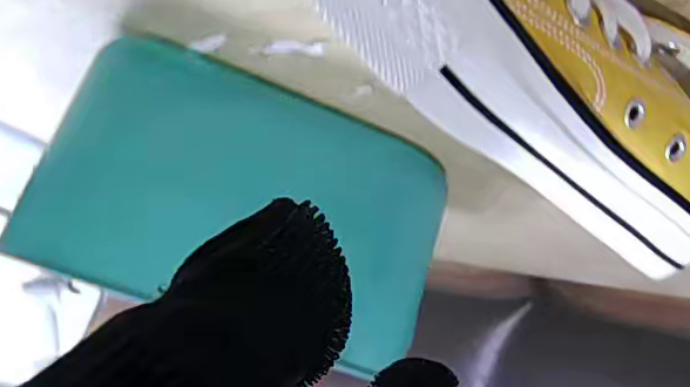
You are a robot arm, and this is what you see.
Q: I'd like the distance from the camera to point 475,40.
[A] 98 mm [B] 168 mm [C] 34 mm [D] 58 mm
A: B
Q: Is the camera more than 400 mm away from point 521,249?
[A] Yes [B] No
A: A
Q: Between point 222,129 and point 642,72, which is at greater depth?
[A] point 222,129 [B] point 642,72
A: A
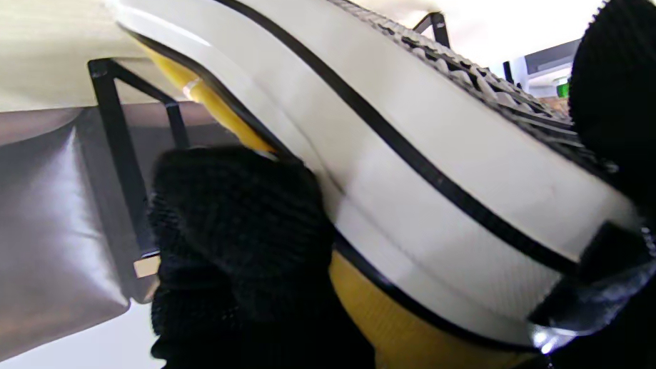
Q: I'd like the distance from the camera to point 97,193.
[A] 758 mm [B] 461 mm
A: B
Q: Is the camera more than 1100 mm away from point 180,139?
[A] No [B] Yes
A: A
Q: Between point 69,302 and point 127,71, which is at greater depth?
[A] point 69,302 [B] point 127,71
A: A
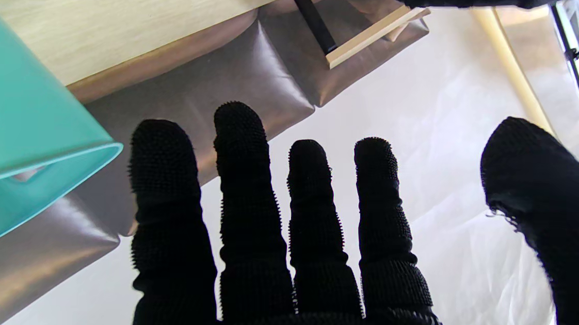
Q: I'd like the distance from the camera to point 378,298.
[A] 43 mm [B] 90 mm
A: B
Q: Is the camera more than 1000 mm away from point 332,115?
[A] Yes [B] No
A: B
Q: Between point 105,1 and point 264,94, which is at greater depth?
[A] point 105,1 [B] point 264,94
A: B
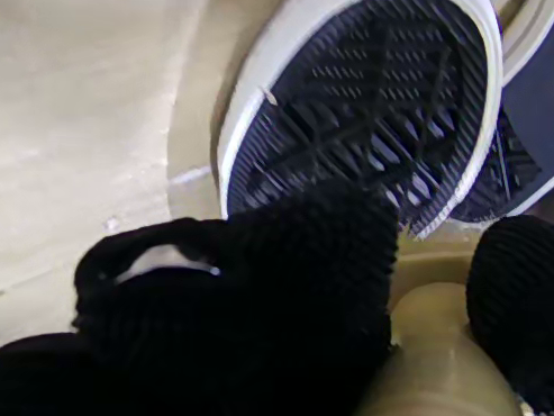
Q: I'd like the distance from the camera to point 442,337.
[A] 88 mm [B] 53 mm
A: A
Q: Is the camera more than 87 mm away from point 71,173?
[A] No [B] Yes
A: B
Q: Between point 89,6 and point 325,202, which is at greater depth?
[A] point 325,202 [B] point 89,6
A: B
